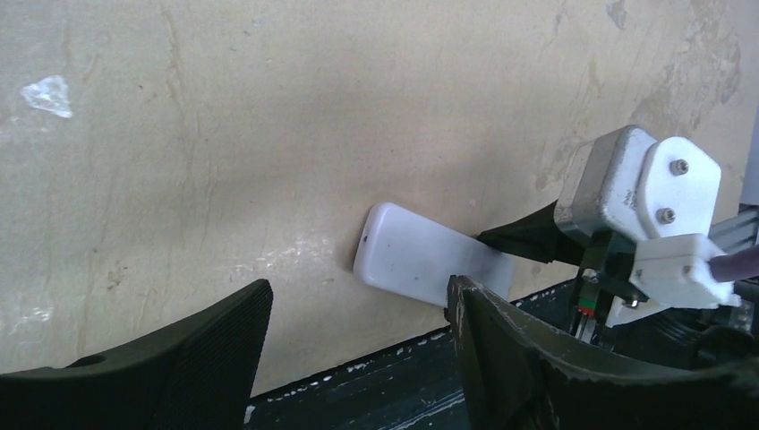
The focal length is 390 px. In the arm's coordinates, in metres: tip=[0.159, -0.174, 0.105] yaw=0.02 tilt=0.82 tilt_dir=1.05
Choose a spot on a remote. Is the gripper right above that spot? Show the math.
Remote: at (421, 260)
Spot straight below the gripper: (292, 235)
Offset right in the image ≈ 0.082 m
Offset up in the image ≈ -0.022 m
Image right, in the arm's axes = (cos(yaw), sin(yaw)) = (cos(0.02), sin(0.02)) = (1.000, 0.020)
Image up, in the arm's axes = (-sin(yaw), cos(yaw)) = (-0.020, 1.000)
Move = offset right · image right + offset up · image up = 0.082 · (1.000, 0.020) + (-0.022) · (-0.020, 1.000) = (0.082, -0.020) m
Target = tip + move = (0.159, -0.174) + (0.082, -0.020) = (0.241, -0.194) m
Distance to move = √(0.082² + (-0.020)²) = 0.084 m
Lined up (within 0.02 m)? 0.084 ≥ 0.02, so no
